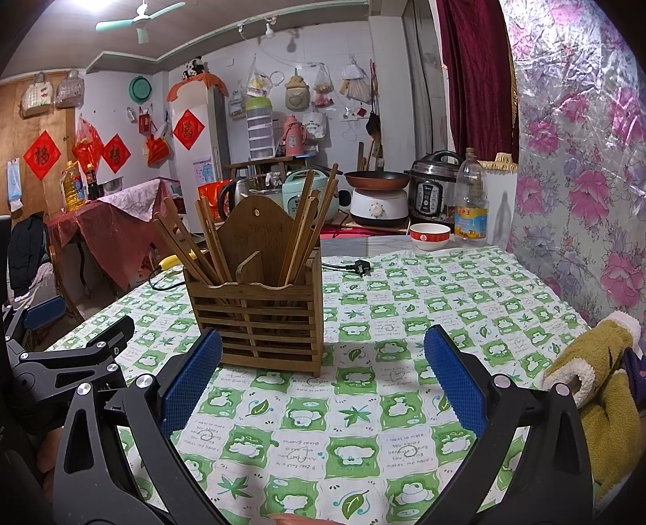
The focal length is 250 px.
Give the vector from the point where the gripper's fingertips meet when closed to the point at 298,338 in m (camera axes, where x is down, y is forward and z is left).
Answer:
(0.046, 0.117, 0.026)

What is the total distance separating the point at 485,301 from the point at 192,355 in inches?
17.22

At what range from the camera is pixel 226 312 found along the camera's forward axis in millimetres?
252

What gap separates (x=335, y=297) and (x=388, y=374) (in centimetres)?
20.2

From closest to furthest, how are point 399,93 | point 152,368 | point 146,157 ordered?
point 152,368, point 399,93, point 146,157

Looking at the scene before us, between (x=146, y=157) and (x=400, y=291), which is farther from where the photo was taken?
(x=146, y=157)

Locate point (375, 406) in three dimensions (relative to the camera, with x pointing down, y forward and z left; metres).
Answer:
(0.146, 0.210, -0.051)

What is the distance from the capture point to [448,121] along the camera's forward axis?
1.032 metres

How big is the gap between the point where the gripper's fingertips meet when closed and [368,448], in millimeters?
138

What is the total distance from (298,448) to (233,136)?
278.5 cm

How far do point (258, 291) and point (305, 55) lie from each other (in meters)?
2.634

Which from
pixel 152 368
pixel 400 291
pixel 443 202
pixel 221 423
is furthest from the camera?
pixel 443 202

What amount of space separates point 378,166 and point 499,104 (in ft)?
5.784

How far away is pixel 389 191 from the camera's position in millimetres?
833

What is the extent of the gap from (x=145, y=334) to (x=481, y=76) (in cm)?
119.8

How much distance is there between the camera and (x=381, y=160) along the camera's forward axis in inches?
83.40

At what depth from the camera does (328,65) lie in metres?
1.897

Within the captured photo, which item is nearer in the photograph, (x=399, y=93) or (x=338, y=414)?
(x=338, y=414)

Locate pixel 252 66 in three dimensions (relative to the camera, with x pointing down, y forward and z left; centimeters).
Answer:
(-202.4, 197.1, 74.6)

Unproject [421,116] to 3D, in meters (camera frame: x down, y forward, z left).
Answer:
(-1.271, 1.851, -0.886)

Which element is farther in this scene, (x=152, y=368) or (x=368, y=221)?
(x=368, y=221)

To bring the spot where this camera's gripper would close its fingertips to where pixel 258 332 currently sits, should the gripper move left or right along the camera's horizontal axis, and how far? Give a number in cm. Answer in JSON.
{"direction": "left", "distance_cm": 7.1}

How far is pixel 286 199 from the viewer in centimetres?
93.3

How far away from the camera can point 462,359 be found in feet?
0.236

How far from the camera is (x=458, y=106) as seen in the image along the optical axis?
79.0 cm

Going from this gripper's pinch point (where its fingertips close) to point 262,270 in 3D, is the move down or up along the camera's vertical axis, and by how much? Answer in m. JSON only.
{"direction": "up", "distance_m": 0.022}

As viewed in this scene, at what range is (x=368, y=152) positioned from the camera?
2.235m
